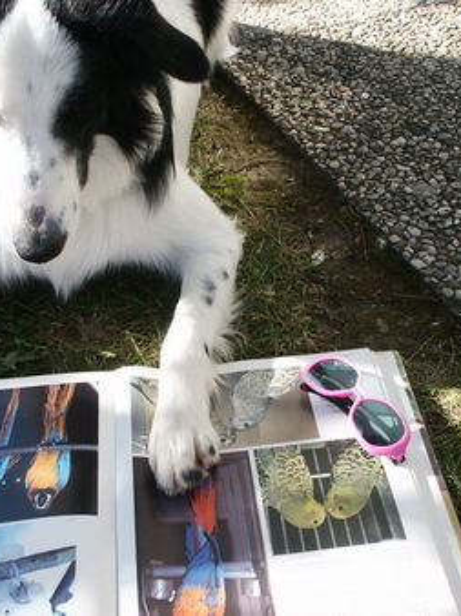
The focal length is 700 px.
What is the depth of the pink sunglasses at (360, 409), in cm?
58.5
